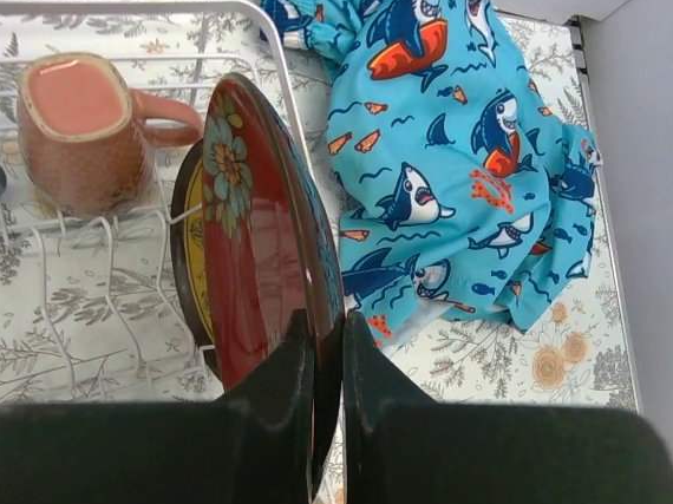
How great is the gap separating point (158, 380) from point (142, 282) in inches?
2.62

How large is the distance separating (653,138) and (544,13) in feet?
0.60

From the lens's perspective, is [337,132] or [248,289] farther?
[337,132]

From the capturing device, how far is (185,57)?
268 mm

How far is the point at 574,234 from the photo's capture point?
39.3 cm

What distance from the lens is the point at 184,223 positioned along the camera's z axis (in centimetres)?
28.2

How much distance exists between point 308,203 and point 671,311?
51.2 centimetres

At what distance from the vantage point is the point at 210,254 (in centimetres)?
24.0

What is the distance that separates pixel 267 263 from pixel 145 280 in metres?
0.17

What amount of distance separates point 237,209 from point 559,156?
0.34 metres

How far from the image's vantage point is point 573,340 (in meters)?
0.46

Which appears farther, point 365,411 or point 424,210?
point 424,210

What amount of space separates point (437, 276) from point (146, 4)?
0.870ft

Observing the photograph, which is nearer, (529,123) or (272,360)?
(272,360)

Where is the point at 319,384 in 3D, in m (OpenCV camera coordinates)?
(-0.004, 0.030, 0.104)

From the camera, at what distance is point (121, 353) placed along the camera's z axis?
0.30 metres

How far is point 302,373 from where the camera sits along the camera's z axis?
0.09 metres

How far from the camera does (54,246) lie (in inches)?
11.64

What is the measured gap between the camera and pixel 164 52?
34.2 centimetres

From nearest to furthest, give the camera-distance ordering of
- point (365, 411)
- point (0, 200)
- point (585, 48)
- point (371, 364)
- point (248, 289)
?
1. point (365, 411)
2. point (371, 364)
3. point (248, 289)
4. point (0, 200)
5. point (585, 48)

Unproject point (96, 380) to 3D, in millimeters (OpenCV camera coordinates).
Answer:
(-154, 82, 292)

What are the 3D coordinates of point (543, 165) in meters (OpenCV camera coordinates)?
(0.194, -0.081, 0.436)

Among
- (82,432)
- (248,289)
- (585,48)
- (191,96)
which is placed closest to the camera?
(82,432)
